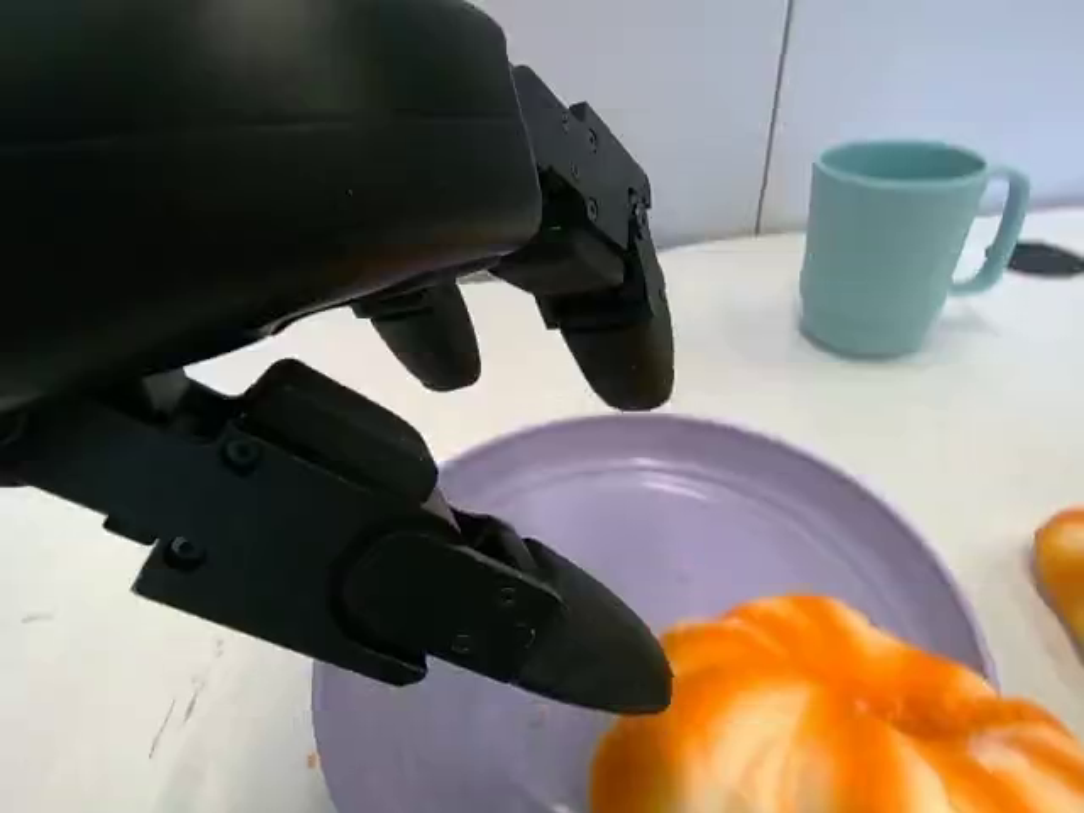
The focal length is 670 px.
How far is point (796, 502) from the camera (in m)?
0.264
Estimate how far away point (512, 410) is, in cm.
34.6
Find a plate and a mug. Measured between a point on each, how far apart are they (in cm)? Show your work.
Plate: at (713, 525), depth ≈ 26.7 cm
Mug: at (896, 246), depth ≈ 32.7 cm
Offset across the image ≈ 16.6 cm
Depth offset = 32.7 - 26.7 = 6.0 cm
Total distance = sqrt(offset across the image^2 + depth offset^2) = sqrt(16.6^2 + 6.0^2) = 17.7 cm
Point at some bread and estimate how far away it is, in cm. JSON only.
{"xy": [796, 720], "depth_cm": 14.3}
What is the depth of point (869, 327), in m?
0.358
